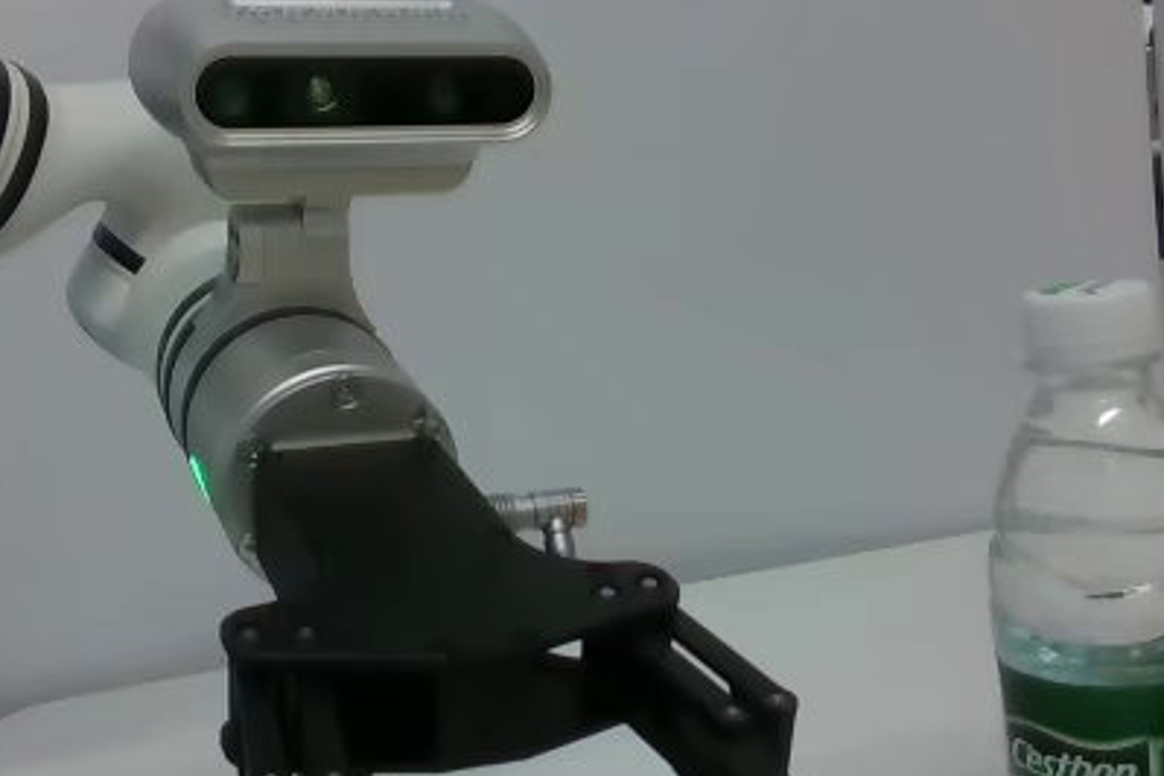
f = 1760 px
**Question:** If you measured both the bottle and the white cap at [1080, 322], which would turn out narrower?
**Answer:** The white cap

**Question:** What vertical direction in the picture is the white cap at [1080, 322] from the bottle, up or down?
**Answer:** Up

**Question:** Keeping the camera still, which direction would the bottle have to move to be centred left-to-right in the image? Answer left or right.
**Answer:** Left

